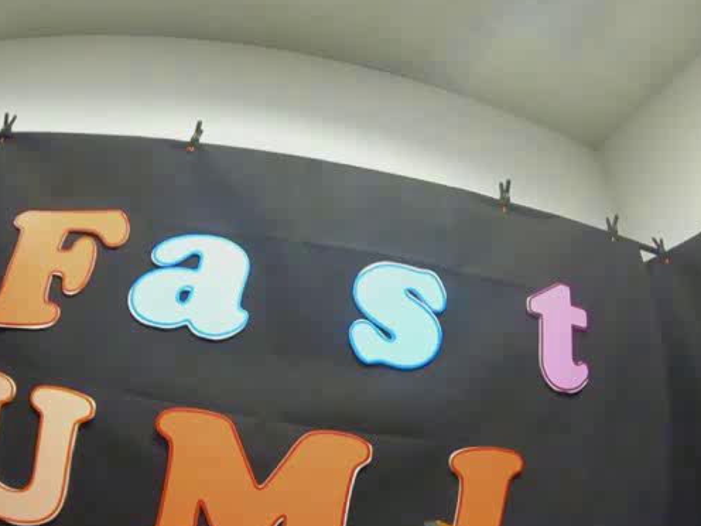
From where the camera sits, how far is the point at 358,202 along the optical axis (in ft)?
2.416

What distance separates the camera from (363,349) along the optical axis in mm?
643

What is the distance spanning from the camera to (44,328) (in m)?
0.579

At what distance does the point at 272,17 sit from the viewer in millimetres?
2000

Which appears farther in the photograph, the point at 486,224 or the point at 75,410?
the point at 486,224

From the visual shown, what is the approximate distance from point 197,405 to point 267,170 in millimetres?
449

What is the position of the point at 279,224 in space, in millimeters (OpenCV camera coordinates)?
(-111, -71, 706)

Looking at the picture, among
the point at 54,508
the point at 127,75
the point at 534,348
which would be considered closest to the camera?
the point at 54,508

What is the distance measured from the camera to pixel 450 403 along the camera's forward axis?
0.632 metres

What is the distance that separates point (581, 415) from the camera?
66.5 cm

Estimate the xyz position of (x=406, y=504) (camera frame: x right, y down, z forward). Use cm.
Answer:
(9.0, 39.1, 56.6)

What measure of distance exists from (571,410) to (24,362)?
2.937ft

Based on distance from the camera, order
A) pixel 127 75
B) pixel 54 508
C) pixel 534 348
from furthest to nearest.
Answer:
pixel 127 75 → pixel 534 348 → pixel 54 508

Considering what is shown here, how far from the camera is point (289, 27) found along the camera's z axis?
2.054 meters

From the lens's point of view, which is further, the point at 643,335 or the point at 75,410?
the point at 643,335

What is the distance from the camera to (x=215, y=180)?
73.6cm

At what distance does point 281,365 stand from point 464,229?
0.392 metres

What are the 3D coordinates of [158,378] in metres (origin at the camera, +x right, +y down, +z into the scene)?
(-0.271, 0.180, 0.577)

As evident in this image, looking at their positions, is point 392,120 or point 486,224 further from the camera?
point 392,120

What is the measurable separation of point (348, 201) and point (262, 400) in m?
0.381

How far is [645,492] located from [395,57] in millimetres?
2344

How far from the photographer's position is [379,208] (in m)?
0.738

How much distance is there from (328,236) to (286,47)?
196.0 cm
